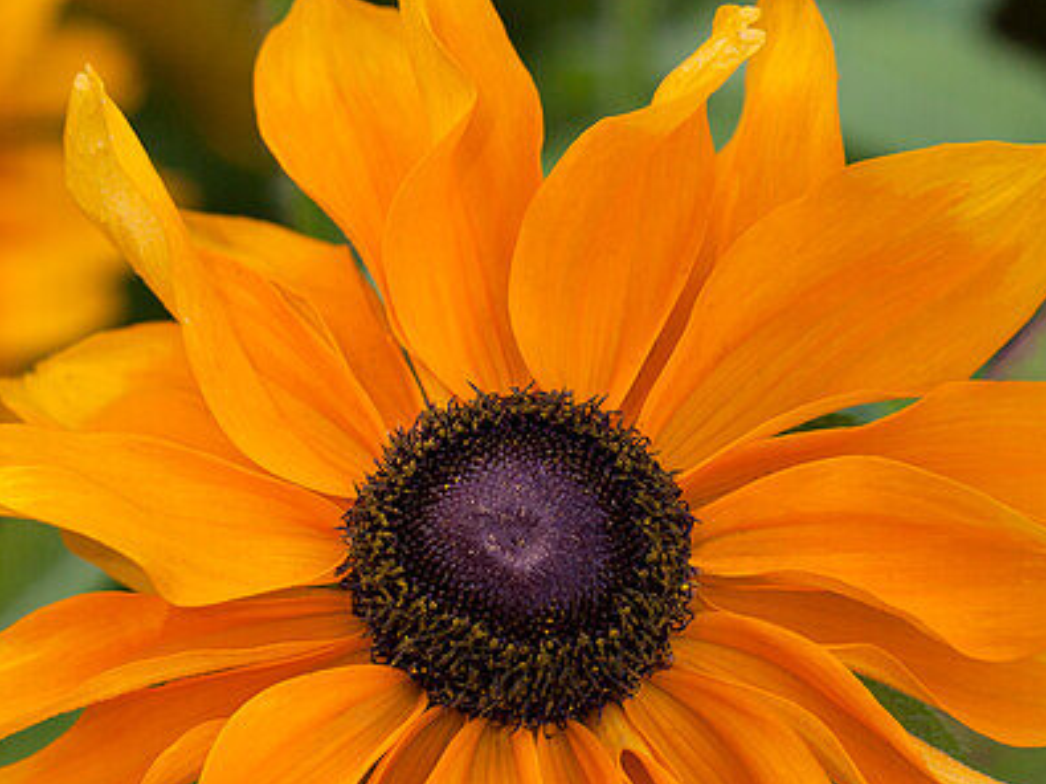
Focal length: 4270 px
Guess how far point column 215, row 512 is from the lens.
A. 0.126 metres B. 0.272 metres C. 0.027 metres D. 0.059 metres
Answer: B. 0.272 metres
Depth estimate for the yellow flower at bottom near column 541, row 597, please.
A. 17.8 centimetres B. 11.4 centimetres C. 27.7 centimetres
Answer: C. 27.7 centimetres
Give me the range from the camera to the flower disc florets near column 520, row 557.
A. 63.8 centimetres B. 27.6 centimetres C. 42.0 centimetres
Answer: B. 27.6 centimetres
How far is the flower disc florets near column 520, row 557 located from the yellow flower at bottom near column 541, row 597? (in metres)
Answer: 0.003 metres
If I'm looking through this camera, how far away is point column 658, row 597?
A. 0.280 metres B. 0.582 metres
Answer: A. 0.280 metres
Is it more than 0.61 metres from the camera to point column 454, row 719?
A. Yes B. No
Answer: B. No
